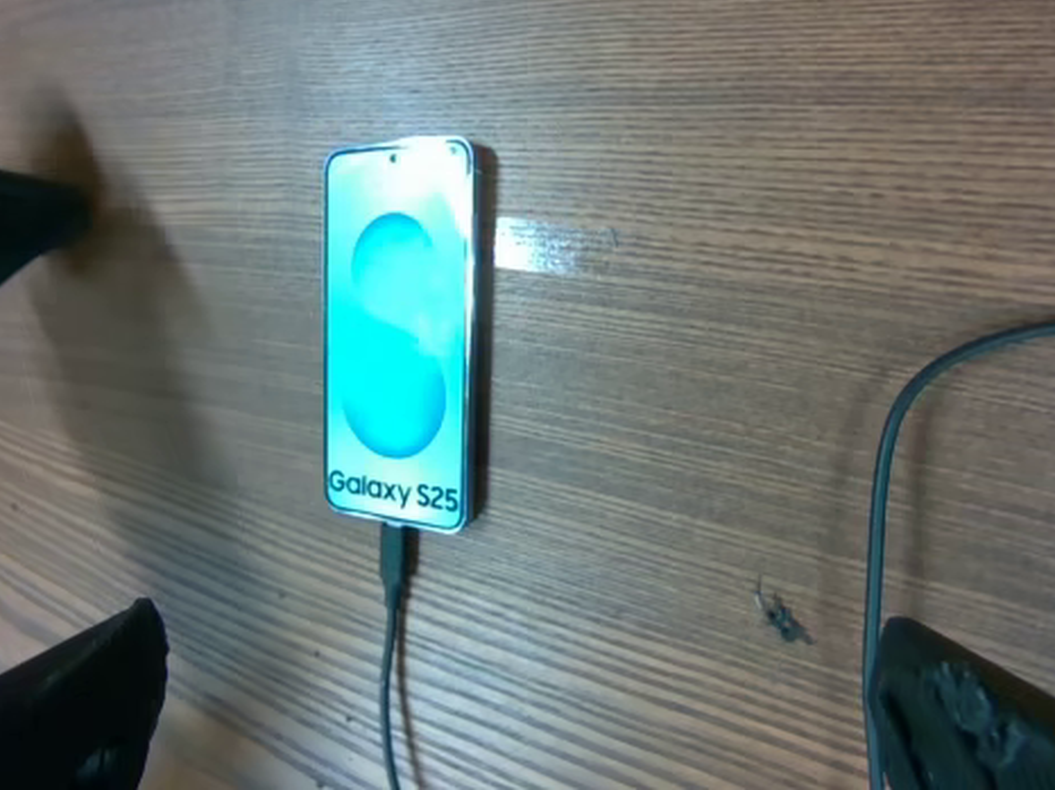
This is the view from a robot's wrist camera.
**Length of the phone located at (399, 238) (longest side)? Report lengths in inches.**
5.8 inches

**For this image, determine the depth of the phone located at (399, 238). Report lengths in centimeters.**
27.8 centimeters

